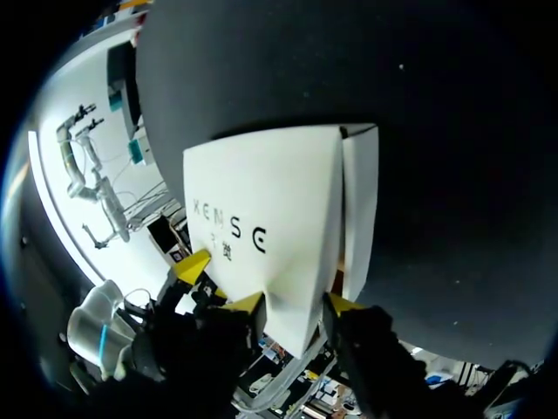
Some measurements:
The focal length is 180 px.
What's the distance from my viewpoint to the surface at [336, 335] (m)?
It's roughly 0.075 m from the lens.

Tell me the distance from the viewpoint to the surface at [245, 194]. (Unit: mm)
Approximately 108 mm.

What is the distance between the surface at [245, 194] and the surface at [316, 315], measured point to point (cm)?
roughly 8.7 cm

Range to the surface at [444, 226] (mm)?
That's 85 mm.

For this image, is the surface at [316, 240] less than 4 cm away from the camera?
no

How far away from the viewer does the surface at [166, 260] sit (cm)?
That's 273.5 cm.

